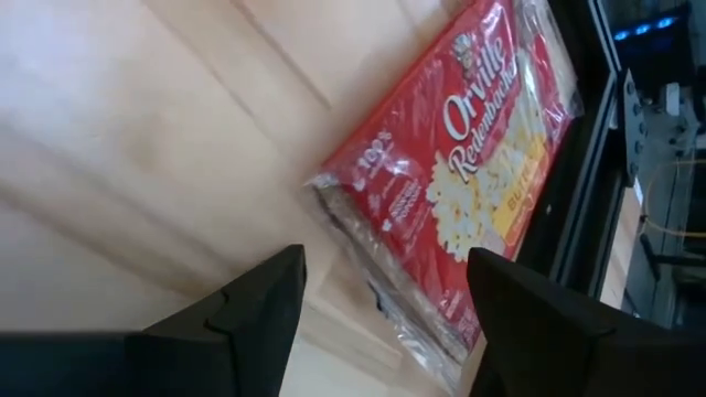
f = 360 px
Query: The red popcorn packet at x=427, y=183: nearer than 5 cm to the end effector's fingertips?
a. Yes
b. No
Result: a
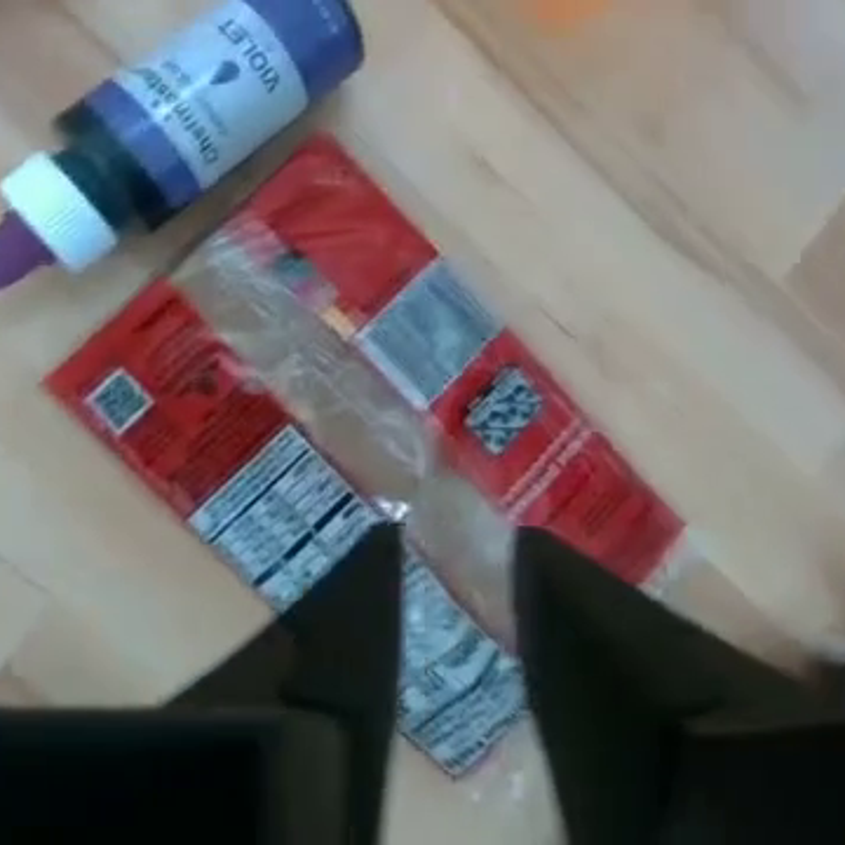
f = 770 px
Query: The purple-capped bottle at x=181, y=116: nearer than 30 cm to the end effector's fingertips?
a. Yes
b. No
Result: a
